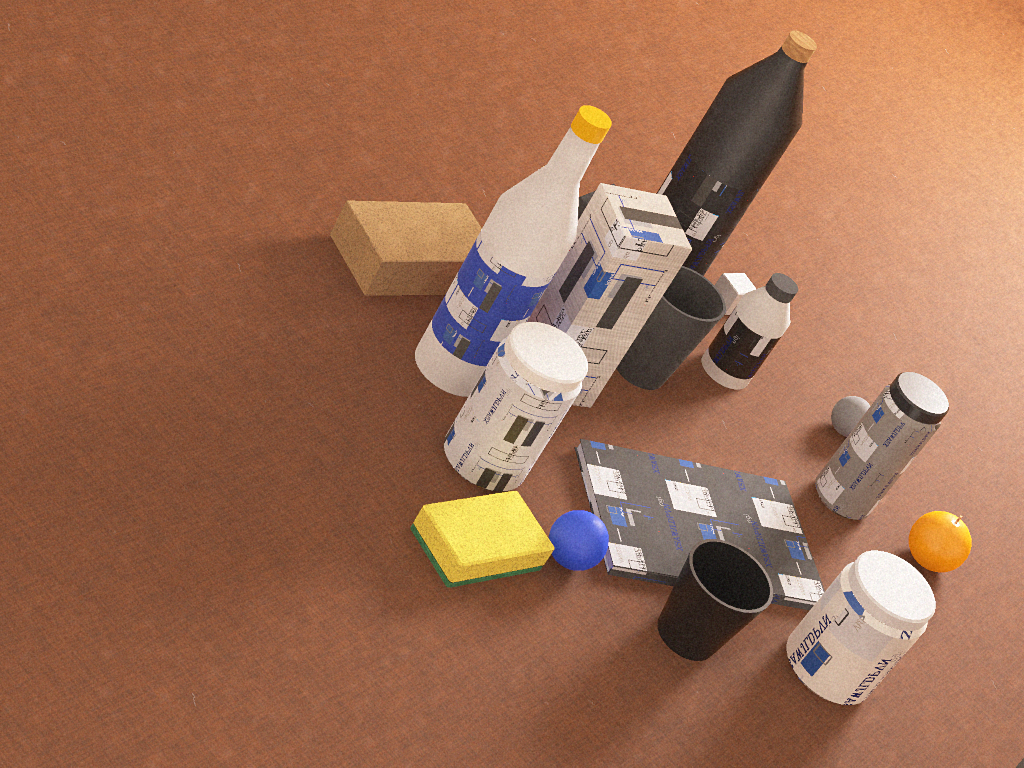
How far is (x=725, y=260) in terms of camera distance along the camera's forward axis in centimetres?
218.6

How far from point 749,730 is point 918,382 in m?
0.407

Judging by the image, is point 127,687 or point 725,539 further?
point 725,539

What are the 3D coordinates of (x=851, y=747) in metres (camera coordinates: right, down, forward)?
(0.291, 0.312, 1.699)

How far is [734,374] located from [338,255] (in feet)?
1.380

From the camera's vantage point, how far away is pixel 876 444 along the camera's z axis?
1874 mm

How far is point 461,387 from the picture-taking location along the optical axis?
1.805 m

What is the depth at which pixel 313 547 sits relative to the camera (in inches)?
62.68

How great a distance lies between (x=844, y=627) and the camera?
66.19 inches

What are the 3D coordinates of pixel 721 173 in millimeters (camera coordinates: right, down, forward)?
(209, -210, 1975)

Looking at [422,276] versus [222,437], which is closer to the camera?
[222,437]

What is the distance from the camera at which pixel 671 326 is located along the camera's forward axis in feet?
6.179

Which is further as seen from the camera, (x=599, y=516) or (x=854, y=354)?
(x=854, y=354)

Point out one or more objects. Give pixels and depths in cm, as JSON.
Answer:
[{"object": "bottle", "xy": [750, 333], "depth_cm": 196.7}, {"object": "box", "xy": [613, 277], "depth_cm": 176.3}]

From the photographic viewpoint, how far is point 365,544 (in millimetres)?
1620

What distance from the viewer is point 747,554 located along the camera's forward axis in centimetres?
169.2

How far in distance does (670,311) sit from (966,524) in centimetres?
40.4

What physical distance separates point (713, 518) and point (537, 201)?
350mm
